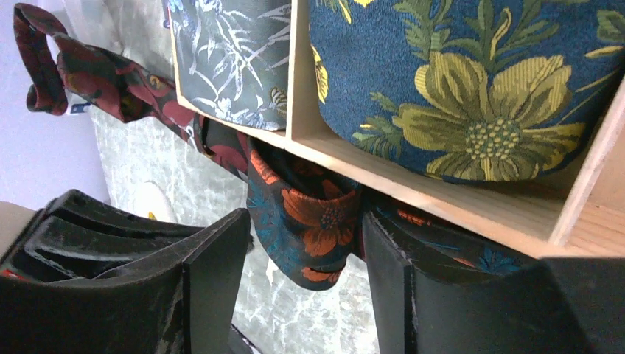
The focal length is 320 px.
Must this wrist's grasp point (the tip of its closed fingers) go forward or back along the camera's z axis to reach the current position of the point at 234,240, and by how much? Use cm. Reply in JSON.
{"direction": "back", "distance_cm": 2.7}

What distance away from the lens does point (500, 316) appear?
4.3 centimetres

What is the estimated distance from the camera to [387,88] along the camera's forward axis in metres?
0.092

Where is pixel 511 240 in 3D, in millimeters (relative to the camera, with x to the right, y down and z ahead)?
(57, 19, 94)

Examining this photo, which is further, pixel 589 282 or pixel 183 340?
pixel 183 340

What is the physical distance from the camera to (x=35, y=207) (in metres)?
0.565

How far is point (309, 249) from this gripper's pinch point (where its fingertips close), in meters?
0.016

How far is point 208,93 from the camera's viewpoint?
16.7cm

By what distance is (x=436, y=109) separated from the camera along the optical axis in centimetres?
8.5

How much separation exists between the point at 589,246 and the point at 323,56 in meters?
0.100

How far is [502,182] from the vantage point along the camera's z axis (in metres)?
0.121

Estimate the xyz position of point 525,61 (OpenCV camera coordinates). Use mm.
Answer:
(46, -25, 70)

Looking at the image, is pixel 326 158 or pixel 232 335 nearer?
pixel 326 158

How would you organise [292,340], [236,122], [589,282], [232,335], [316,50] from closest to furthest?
[589,282]
[316,50]
[236,122]
[292,340]
[232,335]

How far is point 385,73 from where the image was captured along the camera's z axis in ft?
0.297

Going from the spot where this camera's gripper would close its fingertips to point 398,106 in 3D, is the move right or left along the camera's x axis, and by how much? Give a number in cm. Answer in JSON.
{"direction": "right", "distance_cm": 2.9}

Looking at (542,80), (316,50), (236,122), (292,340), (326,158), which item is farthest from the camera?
(292,340)

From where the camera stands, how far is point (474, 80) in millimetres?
76

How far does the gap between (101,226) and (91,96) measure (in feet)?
0.602

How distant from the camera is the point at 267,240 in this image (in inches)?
6.58

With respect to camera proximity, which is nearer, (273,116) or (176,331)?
(176,331)

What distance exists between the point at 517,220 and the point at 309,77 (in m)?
0.098

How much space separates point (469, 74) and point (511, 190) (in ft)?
0.198

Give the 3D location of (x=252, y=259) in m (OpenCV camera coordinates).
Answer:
(-0.063, 0.080, 0.304)

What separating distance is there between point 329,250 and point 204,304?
7.2 cm

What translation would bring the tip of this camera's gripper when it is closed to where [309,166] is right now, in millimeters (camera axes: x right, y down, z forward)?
(1, -23, 17)

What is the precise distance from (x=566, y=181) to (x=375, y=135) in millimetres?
73
